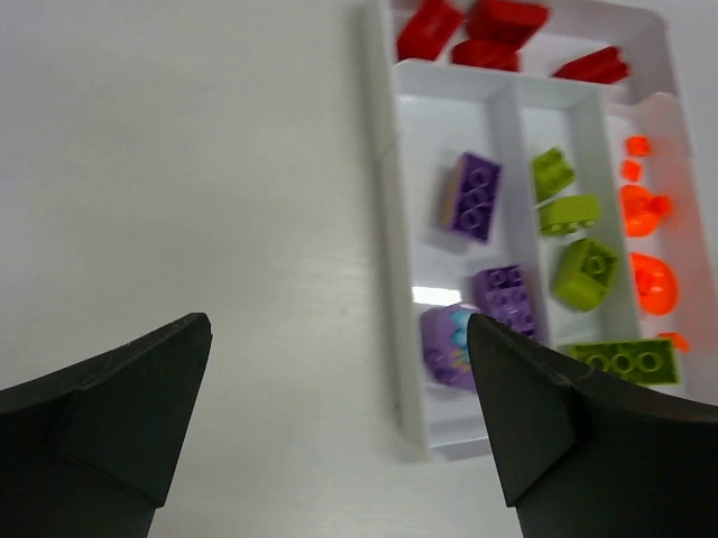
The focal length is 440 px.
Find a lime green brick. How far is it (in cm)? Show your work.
Position in the image: (585, 279)
Edge pixels: (571, 306), (598, 243)
Span in the image = sqrt((598 - 571)^2 + (306 - 243)^2) = 69 px
Physical span: about 5.3 cm
Depth = focal length * physical span / span in the image = 440 * 5.3 / 69 = 33.8 cm
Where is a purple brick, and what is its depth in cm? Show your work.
Position in the image: (467, 215)
Edge pixels: (448, 191), (495, 201)
Span in the image = sqrt((495 - 448)^2 + (201 - 191)^2) = 48 px
Physical span: about 3.6 cm
Depth = focal length * physical span / span in the image = 440 * 3.6 / 48 = 33.0 cm
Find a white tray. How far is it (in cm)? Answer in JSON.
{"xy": [440, 111], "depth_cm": 34.0}
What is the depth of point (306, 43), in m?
0.324
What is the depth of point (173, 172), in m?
0.279
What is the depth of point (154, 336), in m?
0.118
